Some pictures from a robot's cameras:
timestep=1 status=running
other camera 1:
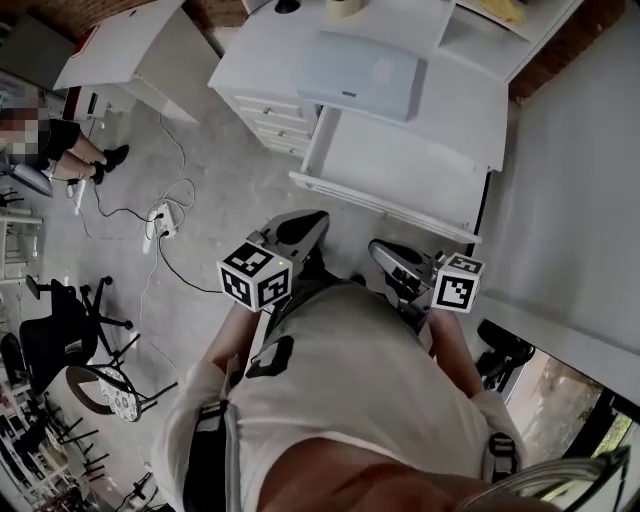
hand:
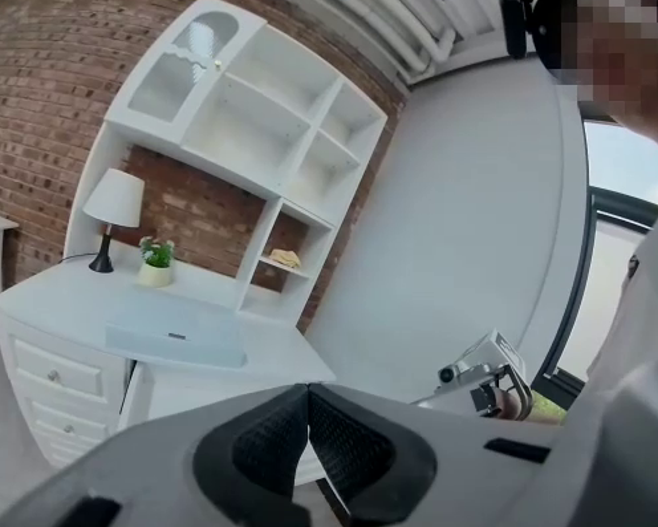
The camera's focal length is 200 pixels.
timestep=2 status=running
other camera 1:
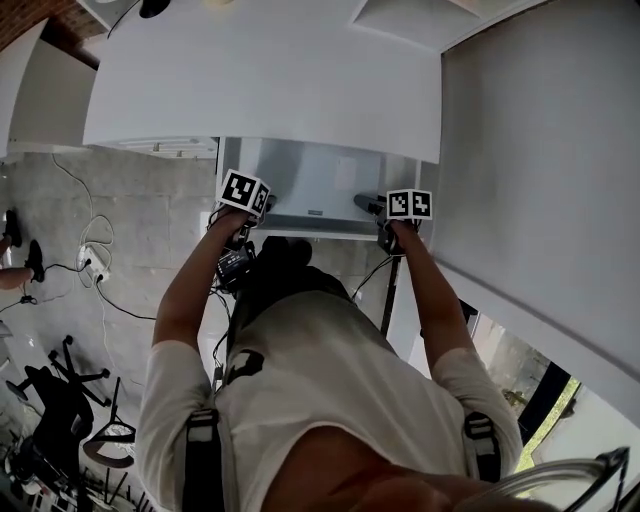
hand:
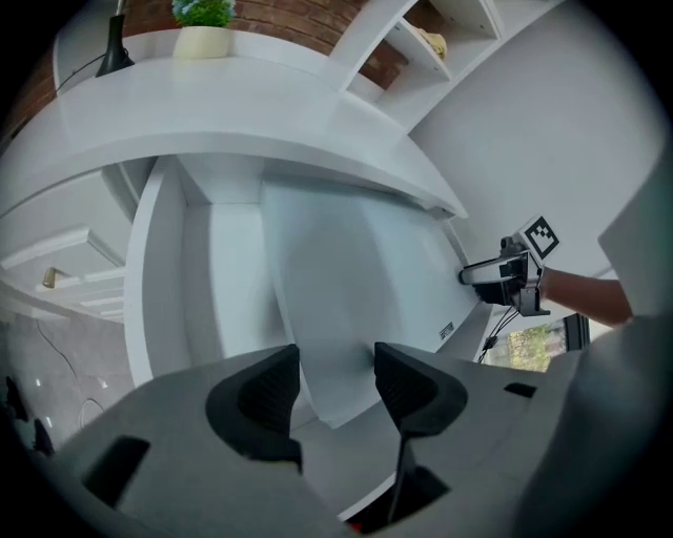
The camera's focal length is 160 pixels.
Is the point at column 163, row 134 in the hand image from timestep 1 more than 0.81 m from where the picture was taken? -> No.
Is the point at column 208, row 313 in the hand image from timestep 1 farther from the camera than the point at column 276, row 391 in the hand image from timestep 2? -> Yes.
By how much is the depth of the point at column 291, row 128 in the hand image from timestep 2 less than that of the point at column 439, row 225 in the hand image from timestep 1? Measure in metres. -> 0.773 m.
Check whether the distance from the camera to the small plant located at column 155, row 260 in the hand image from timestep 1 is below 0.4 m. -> No.
